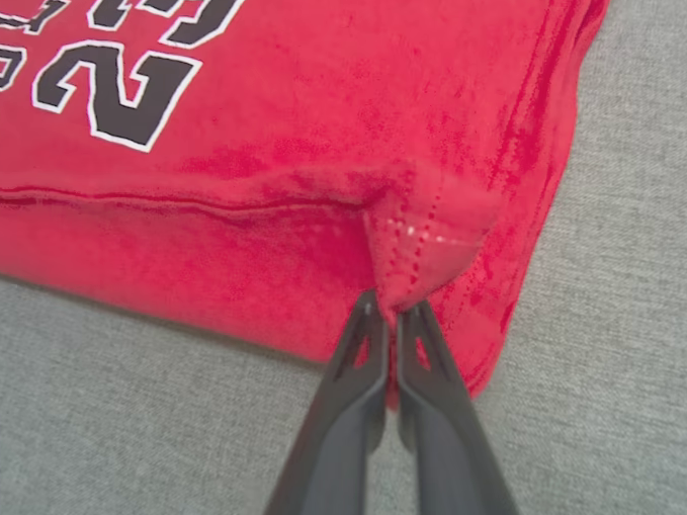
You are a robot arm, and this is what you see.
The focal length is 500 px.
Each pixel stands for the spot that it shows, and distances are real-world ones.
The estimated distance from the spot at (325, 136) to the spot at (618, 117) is 9.8 centimetres.
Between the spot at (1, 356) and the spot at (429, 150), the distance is 17.2 centimetres.
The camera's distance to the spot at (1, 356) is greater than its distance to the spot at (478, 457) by 12.2 centimetres.
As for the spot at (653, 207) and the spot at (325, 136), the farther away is the spot at (325, 136).
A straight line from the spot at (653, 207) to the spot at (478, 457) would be 11.6 centimetres long.
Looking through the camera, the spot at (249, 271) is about 15.7 centimetres away.
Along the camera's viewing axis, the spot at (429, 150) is 16.2 centimetres out.
